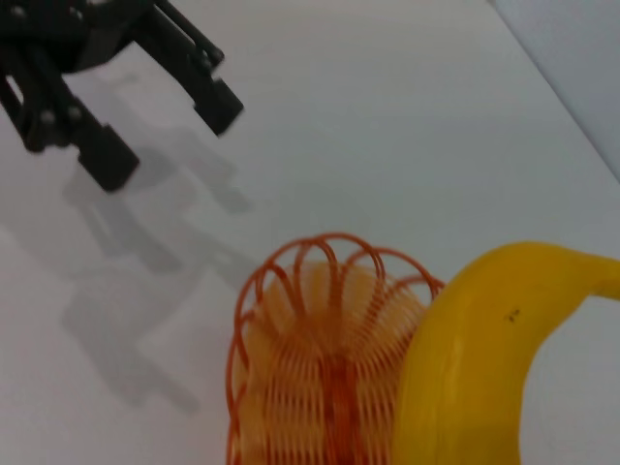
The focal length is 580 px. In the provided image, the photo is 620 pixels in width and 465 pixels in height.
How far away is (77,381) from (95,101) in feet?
0.62

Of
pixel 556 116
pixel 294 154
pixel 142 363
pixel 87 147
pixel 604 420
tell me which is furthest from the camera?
pixel 556 116

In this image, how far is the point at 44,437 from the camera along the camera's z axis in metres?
0.24

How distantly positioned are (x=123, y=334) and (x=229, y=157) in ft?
0.46

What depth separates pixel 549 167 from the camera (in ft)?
1.51

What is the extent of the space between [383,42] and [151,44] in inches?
12.65

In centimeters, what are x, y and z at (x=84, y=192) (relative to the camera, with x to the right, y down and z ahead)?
(-12.8, -2.3, 32.6)

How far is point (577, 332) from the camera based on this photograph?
0.36 metres

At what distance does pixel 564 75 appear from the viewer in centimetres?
54.2

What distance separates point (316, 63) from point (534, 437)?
30.9 centimetres

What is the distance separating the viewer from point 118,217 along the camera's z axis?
1.057ft

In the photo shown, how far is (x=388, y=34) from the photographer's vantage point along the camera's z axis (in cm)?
52.1

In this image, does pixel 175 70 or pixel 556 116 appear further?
pixel 556 116

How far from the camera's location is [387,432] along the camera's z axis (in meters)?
0.28

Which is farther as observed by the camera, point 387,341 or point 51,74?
point 387,341

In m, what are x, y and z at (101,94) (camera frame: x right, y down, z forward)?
(-0.137, -0.089, 0.378)

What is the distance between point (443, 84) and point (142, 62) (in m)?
0.24

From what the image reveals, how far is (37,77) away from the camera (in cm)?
18.9

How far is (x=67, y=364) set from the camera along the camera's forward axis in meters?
0.27

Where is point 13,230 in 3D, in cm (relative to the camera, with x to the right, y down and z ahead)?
(-15.4, -0.2, 30.0)

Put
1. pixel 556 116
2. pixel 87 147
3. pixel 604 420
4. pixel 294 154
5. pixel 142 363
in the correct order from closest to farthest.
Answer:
1. pixel 87 147
2. pixel 142 363
3. pixel 604 420
4. pixel 294 154
5. pixel 556 116

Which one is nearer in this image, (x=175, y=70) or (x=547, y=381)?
(x=175, y=70)
